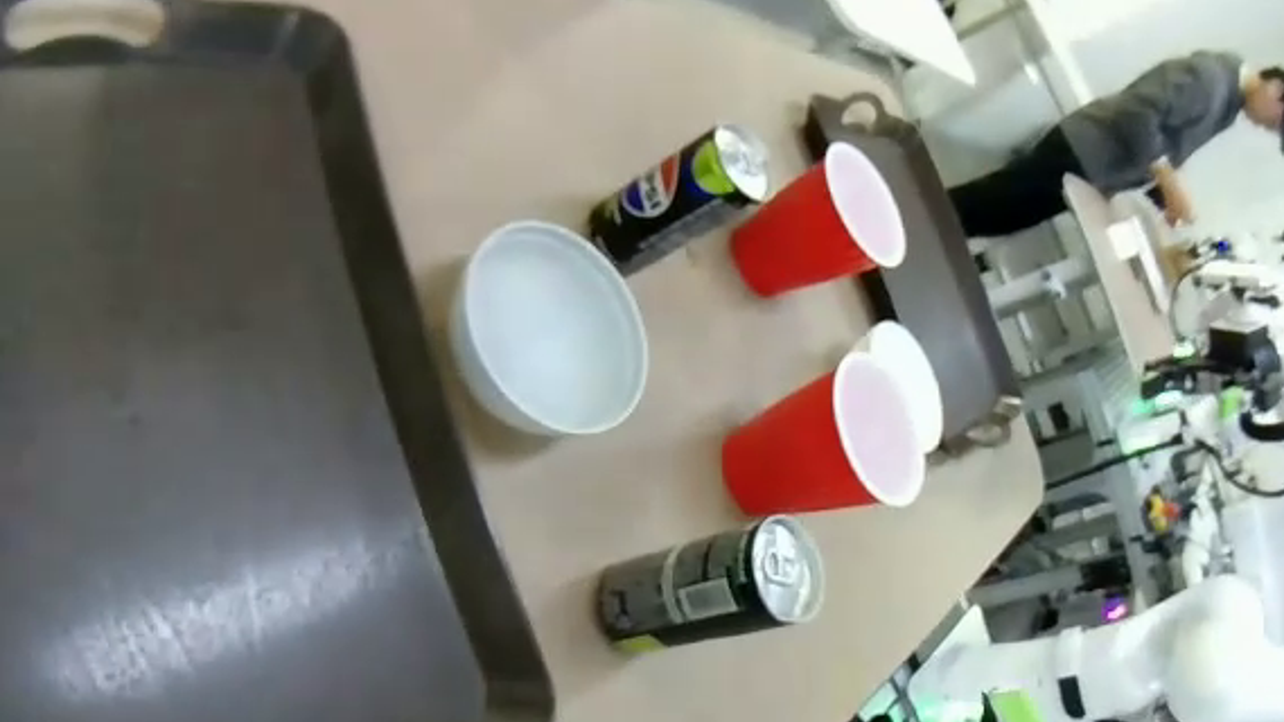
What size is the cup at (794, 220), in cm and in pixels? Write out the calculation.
True span: about 12.6 cm
Edge pixels: (734, 235), (893, 198)
Span in the image = sqrt((893 - 734)^2 + (235 - 198)^2) = 163 px
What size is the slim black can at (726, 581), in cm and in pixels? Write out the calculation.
True span: about 12.3 cm
Edge pixels: (599, 607), (820, 563)
Span in the image = sqrt((820 - 599)^2 + (607 - 563)^2) = 225 px
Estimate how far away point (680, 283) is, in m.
0.576
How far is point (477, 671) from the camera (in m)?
0.378
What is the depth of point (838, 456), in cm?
49.3
